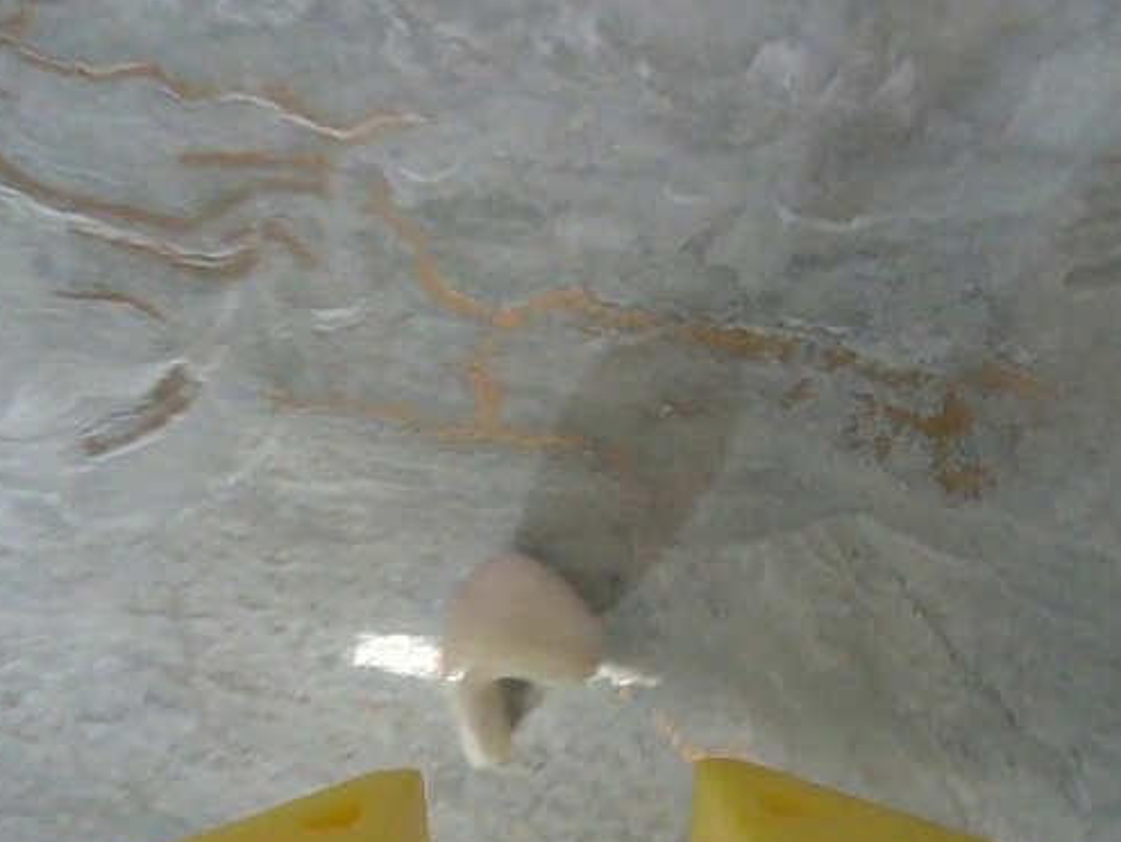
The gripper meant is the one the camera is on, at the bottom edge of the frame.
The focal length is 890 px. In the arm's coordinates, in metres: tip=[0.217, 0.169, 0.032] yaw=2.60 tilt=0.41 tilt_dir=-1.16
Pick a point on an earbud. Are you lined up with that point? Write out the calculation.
Earbud: pixel (511, 643)
Going straight down, the gripper lands at: (615, 714)
Offset right in the picture ~ -0.011 m
Offset up in the picture ~ 0.012 m
Picture right, in the arm's axes = (cos(yaw), sin(yaw)) = (cos(2.60), sin(2.60)) = (-0.857, 0.516)
Picture up, in the arm's axes = (-sin(yaw), cos(yaw)) = (-0.516, -0.857)
Move = offset right * picture right + offset up * picture up = -0.011 * (-0.857, 0.516) + 0.012 * (-0.516, -0.857) = (0.003, -0.016) m
Target = tip + move = (0.217, 0.169) + (0.003, -0.016) = (0.220, 0.153) m
Distance to move = sqrt(0.003**2 + (-0.016)**2) = 0.016 m
Lined up (within 0.02 m)? 0.016 < 0.02, so yes
